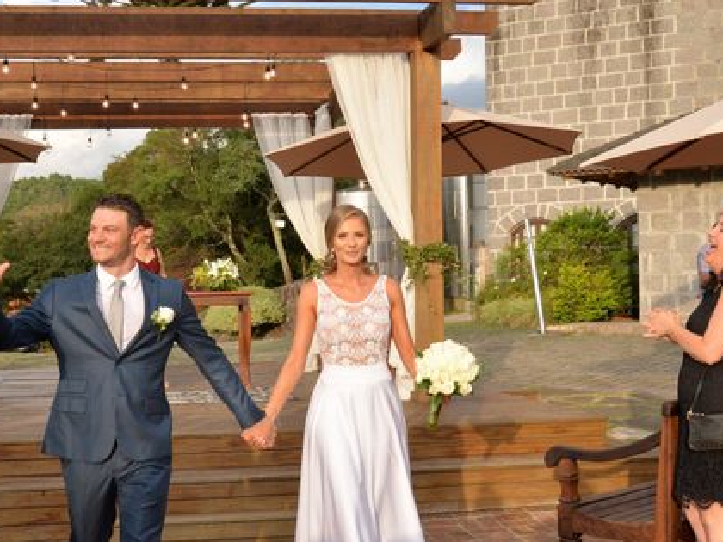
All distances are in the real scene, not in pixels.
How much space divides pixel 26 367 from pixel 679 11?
48.0ft

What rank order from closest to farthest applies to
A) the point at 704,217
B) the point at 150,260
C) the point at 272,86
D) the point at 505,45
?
the point at 150,260, the point at 272,86, the point at 704,217, the point at 505,45

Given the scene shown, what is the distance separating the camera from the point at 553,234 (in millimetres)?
22979

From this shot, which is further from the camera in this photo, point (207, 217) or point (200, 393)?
point (207, 217)

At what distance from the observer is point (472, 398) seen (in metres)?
9.85

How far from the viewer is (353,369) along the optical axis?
5.33 m

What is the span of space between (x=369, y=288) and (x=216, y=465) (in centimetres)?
282

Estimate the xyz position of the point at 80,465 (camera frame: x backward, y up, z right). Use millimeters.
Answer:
(-4377, -725, -1049)

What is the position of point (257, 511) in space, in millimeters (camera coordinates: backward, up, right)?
(-7389, -1517, -656)

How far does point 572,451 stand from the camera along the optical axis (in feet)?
18.3

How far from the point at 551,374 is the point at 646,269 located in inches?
296

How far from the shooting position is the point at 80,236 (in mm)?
38447

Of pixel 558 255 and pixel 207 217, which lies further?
pixel 207 217

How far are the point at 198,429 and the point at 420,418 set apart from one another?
5.45 ft

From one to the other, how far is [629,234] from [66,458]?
20399mm

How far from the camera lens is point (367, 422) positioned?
17.3 feet

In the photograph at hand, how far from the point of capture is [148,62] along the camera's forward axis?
13667 mm

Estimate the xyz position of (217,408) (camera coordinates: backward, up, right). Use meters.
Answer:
(-9.53, -1.12, -1.16)

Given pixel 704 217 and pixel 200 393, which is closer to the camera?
pixel 200 393

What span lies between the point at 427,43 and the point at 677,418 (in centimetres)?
555

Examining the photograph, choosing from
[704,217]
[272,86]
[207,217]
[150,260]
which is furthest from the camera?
[207,217]

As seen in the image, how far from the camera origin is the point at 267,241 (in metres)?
31.7

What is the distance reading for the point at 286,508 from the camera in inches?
293
